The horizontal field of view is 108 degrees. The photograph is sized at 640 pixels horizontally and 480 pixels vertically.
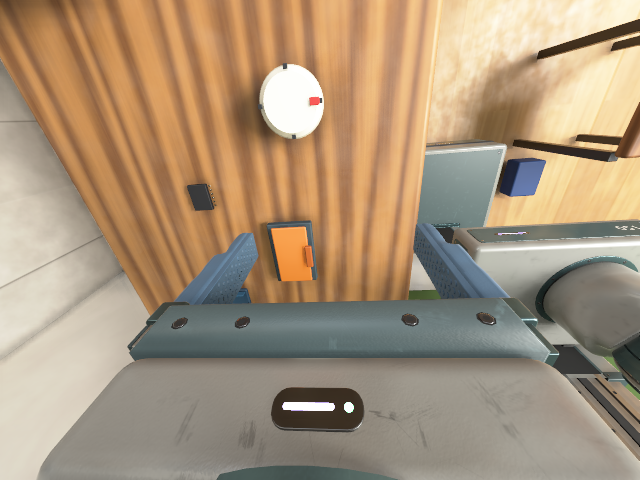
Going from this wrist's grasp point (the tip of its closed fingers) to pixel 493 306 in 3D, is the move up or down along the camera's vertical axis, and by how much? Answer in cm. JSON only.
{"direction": "down", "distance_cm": 1.9}

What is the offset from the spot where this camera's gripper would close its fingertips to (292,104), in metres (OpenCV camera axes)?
(-0.048, -0.192, 0.165)

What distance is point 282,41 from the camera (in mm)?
345

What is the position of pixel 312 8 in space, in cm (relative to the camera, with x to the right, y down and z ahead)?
(-1.1, -32.5, 32.6)

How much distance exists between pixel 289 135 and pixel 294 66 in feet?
0.28

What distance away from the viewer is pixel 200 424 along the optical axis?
0.05 metres

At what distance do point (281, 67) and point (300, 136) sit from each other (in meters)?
0.09

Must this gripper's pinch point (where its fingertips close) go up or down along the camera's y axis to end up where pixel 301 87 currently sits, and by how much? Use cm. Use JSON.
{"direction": "up", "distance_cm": 21.0}

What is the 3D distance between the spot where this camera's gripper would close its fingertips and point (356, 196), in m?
0.30

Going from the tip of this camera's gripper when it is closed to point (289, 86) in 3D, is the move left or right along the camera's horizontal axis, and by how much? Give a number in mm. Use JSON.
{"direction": "left", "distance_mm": 51}

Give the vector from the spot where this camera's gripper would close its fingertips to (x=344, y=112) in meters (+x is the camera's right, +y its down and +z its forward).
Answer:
(0.032, -0.211, 0.220)

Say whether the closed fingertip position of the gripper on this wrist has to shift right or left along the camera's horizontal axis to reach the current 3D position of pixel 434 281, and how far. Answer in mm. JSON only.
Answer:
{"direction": "right", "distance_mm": 53}

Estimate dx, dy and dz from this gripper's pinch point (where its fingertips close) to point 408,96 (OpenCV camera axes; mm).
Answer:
(131, -228, 205)

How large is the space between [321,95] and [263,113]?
0.09 meters

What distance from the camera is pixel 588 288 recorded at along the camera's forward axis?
1.275 ft

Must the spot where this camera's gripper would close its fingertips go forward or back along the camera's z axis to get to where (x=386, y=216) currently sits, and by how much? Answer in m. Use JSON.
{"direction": "forward", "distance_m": 0.301}

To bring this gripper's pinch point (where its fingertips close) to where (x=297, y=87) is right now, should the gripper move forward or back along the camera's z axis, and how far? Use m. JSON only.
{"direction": "forward", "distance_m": 0.155}

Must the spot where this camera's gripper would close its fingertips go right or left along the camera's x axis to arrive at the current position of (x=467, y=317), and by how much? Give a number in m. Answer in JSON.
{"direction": "right", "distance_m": 0.033}

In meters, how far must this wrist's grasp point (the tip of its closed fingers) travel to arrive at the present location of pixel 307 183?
0.30

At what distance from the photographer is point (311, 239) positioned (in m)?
0.47
